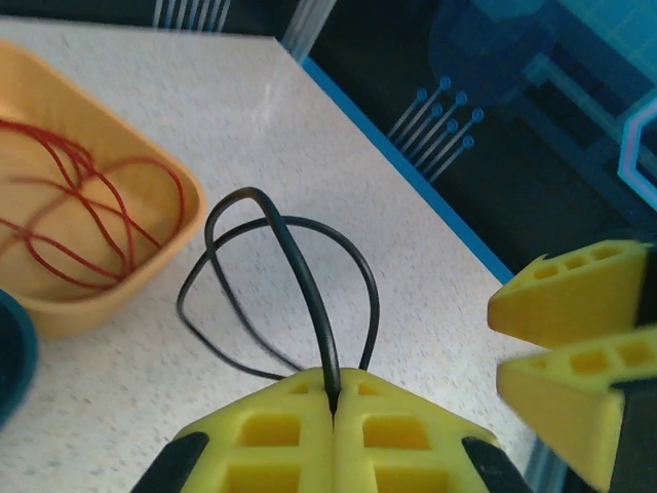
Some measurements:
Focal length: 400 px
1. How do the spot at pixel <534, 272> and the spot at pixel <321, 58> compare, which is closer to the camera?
spot at pixel <534, 272>
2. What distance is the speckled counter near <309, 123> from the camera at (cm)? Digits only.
60.2
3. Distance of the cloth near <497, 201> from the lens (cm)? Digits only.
not in frame
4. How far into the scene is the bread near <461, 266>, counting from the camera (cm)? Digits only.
can't see any bread
